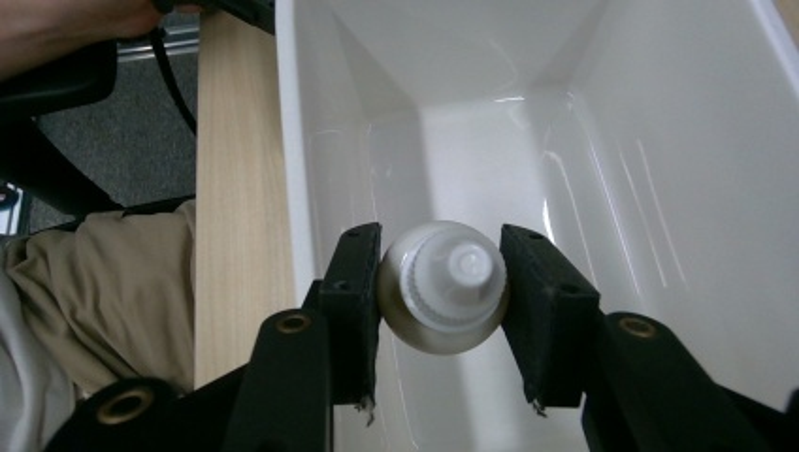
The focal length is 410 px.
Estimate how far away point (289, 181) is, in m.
0.141
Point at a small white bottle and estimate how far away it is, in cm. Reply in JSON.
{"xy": [443, 298], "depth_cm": 8.3}
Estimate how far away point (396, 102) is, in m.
0.265
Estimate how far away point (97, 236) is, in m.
0.367
